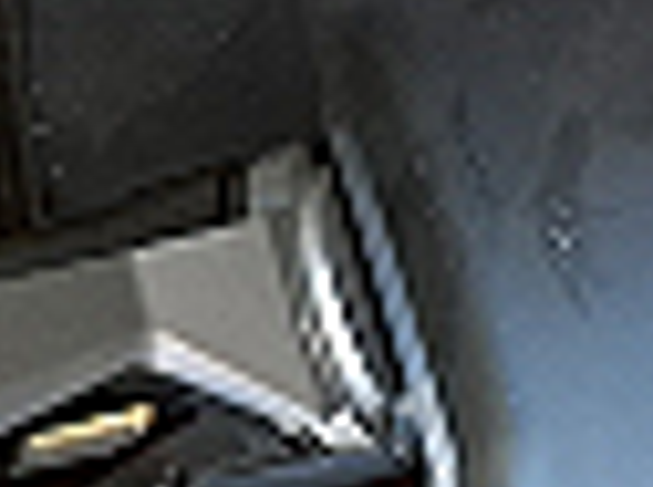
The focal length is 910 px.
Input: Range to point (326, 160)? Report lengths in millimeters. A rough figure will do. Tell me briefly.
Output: Around 383 mm.
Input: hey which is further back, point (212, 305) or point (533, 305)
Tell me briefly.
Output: Point (533, 305), it's more distant.
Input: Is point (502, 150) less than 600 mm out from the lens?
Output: yes
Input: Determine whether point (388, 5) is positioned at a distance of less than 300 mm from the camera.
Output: no
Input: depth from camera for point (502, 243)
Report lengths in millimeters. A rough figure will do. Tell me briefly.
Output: 400 mm from the camera.
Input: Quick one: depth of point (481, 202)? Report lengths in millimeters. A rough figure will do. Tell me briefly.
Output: Depth: 403 mm.
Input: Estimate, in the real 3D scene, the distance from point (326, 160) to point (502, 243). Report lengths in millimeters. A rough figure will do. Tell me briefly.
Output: Best guess: 85 mm.
